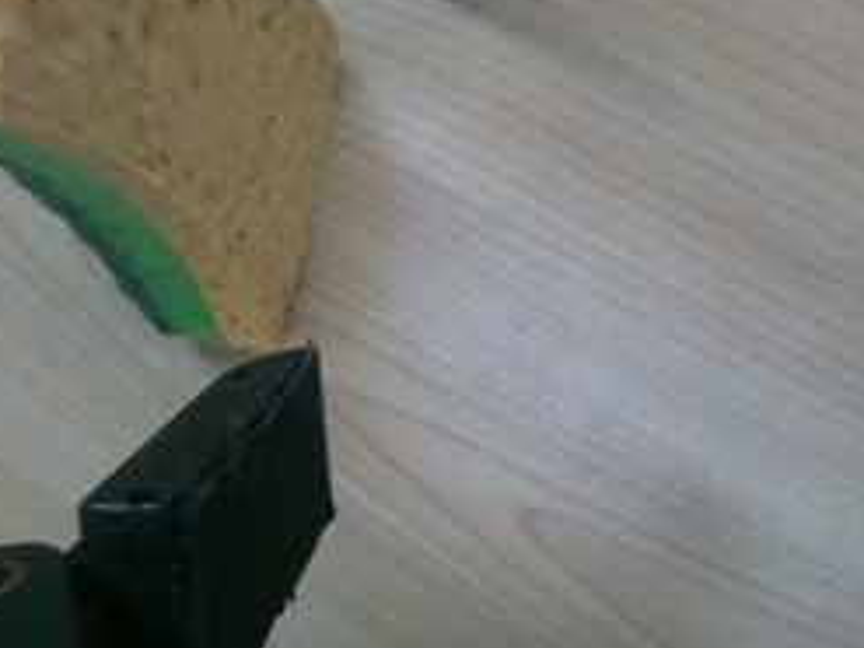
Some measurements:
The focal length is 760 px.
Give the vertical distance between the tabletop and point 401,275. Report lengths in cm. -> 0.0 cm
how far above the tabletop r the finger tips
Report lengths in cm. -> 5.1 cm
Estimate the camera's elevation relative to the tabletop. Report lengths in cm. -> 16.1 cm
